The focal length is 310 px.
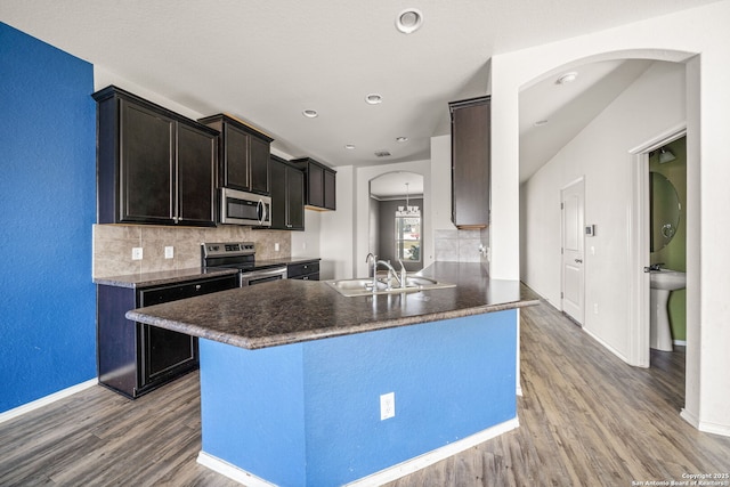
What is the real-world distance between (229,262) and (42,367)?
170 centimetres

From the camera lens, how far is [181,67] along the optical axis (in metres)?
2.44

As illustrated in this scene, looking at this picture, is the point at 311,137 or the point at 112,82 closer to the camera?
the point at 112,82

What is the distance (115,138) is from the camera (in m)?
2.29

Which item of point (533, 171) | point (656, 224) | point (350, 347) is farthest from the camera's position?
point (533, 171)

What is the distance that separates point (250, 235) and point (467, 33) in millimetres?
3225

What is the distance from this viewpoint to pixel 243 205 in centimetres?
335

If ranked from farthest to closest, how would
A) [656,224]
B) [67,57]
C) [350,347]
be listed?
[656,224] → [67,57] → [350,347]

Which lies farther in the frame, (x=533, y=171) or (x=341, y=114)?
(x=533, y=171)

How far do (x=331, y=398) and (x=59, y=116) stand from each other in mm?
2769

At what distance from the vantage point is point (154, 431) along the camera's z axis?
1.87 m

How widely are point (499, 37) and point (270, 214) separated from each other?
9.82ft

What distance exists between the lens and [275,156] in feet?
13.3

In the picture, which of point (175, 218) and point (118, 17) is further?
point (175, 218)

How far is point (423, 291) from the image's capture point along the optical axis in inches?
70.3

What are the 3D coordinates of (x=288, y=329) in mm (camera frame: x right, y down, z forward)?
(-267, 296, 1062)

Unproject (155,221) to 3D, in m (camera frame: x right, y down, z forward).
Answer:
(-1.71, -0.18, 2.50)

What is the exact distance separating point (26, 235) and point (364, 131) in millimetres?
3268

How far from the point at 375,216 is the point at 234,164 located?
7.68m

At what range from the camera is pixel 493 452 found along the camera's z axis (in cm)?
167

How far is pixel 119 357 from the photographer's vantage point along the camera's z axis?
2312mm

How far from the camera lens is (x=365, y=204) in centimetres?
576

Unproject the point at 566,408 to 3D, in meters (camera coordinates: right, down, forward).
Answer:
(1.37, 1.13, 2.09)
